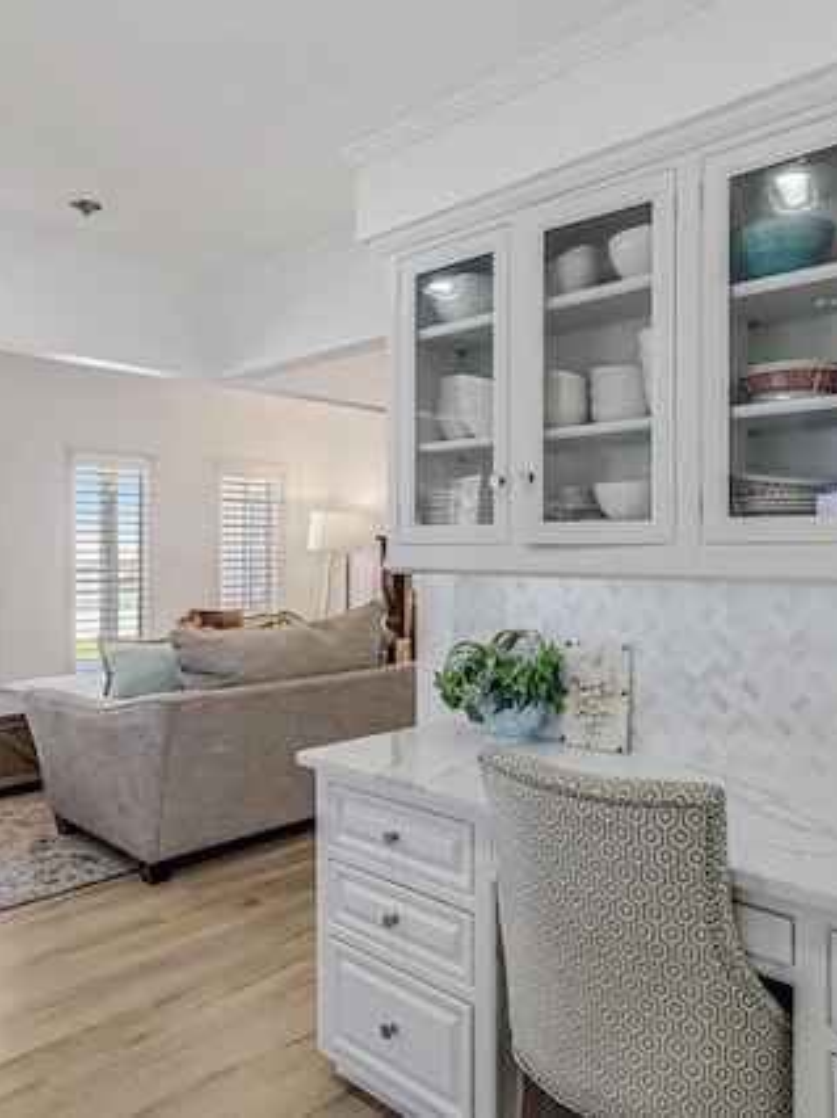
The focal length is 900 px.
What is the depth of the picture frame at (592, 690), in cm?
227.1
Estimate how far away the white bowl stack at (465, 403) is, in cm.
229.3
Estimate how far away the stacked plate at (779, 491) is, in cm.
173.1
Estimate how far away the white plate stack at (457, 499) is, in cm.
228.9
